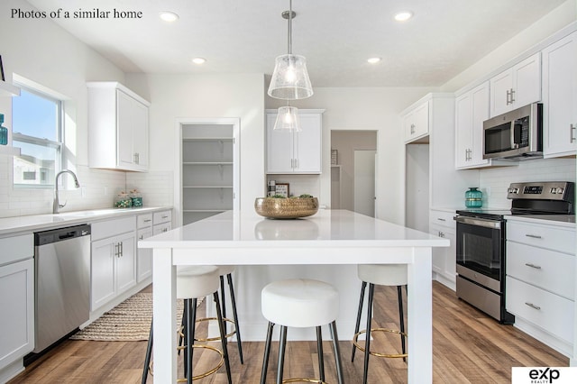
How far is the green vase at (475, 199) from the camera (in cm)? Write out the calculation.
Opposite edges: (473, 187), (473, 208)
Physical size ≈ 25.1 cm
Size in pixels = 208 - 187 = 21 px
Focal length ≈ 350 px
Distance from the camera = focal length · physical size / size in pixels = 350 · 25.1 / 21 = 418.3 cm
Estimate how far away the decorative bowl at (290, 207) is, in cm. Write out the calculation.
Opposite edges: (254, 208), (318, 207)
Physical size ≈ 38.9 cm
Size in pixels = √((318 - 254)² + (208 - 207)²) = 64 px
Distance from the camera = focal length · physical size / size in pixels = 350 · 38.9 / 64 = 212.7 cm
